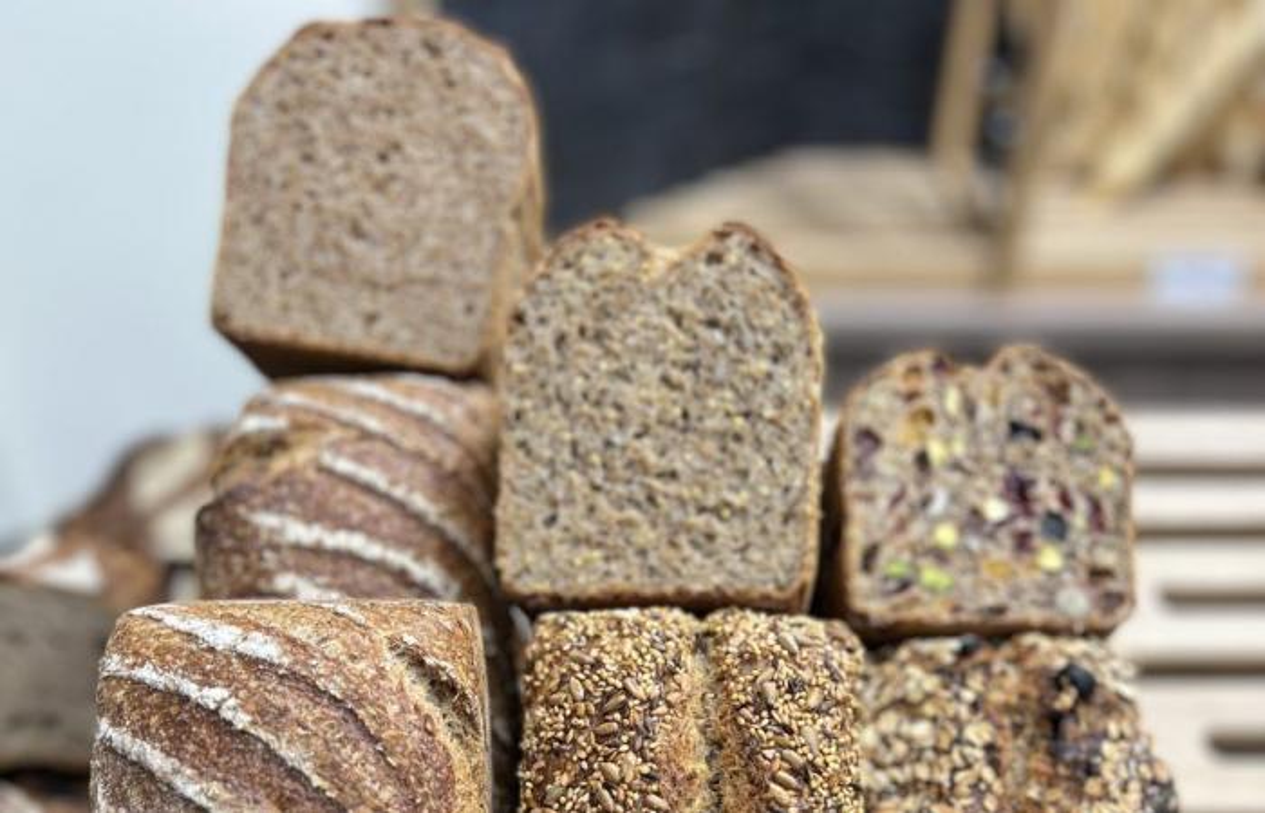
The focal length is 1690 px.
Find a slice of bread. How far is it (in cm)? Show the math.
Location: (660, 427)
Edges: (649, 604), (671, 253)
Size in pixels = √((671 − 649)² + (604 − 253)²) = 352 px
Real size ≈ 11.7 cm
Distance from the camera = focal length × real size / size in pixels = 1690 × 11.7 / 352 = 56.2 cm
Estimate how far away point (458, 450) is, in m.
0.604
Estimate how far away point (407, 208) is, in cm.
61.9
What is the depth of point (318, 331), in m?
0.619
